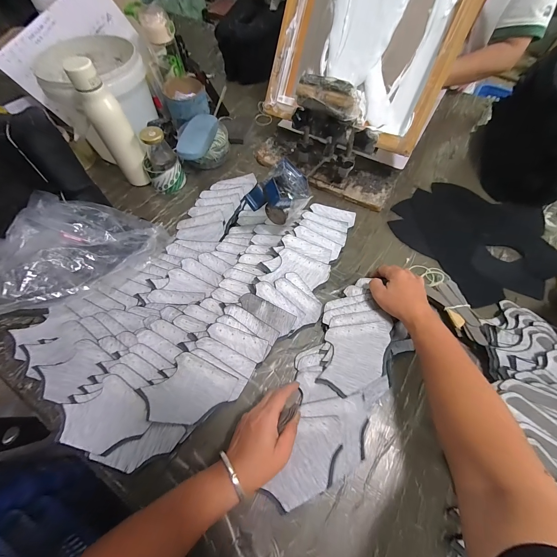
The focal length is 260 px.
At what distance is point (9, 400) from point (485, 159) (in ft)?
3.99

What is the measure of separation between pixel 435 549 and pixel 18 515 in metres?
0.98

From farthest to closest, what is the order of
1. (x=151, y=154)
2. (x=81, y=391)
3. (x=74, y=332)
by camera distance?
(x=151, y=154), (x=74, y=332), (x=81, y=391)

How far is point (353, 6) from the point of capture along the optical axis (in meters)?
0.52

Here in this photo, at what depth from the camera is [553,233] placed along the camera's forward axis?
0.55 meters

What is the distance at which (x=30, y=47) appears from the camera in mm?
599

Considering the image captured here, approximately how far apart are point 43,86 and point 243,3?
2.195 feet

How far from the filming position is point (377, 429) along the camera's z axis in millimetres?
385

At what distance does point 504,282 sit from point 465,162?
342 millimetres

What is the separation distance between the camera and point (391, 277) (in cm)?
44.0

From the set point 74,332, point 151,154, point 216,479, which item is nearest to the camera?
point 216,479

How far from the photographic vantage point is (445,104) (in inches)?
30.49

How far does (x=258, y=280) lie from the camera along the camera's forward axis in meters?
0.47

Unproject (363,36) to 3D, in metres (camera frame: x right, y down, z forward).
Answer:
(0.174, -0.497, 0.534)

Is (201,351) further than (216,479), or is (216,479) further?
(201,351)

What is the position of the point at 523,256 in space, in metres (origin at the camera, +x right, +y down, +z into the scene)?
(0.492, -0.044, 0.524)

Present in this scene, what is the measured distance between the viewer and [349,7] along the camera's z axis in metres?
0.53

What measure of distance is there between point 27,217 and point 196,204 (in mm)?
295

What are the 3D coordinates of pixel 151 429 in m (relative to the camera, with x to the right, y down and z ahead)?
(-0.189, 0.225, 0.387)

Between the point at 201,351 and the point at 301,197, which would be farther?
the point at 301,197

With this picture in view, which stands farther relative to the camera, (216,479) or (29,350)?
(29,350)

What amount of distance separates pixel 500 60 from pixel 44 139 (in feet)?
3.73

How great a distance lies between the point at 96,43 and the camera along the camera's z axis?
0.61m
